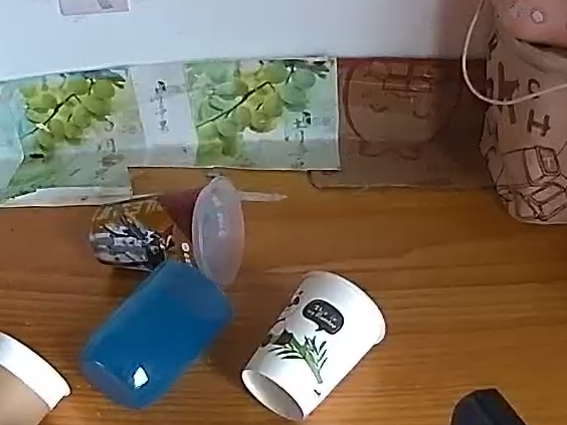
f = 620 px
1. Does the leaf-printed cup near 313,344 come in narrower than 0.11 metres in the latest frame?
Yes
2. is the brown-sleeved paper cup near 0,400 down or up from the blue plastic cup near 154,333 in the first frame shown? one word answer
Down
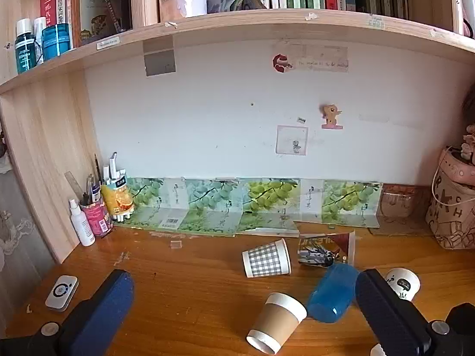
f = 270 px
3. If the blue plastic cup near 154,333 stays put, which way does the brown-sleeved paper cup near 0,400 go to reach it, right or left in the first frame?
Right
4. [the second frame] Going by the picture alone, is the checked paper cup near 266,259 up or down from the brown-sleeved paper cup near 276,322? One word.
Up
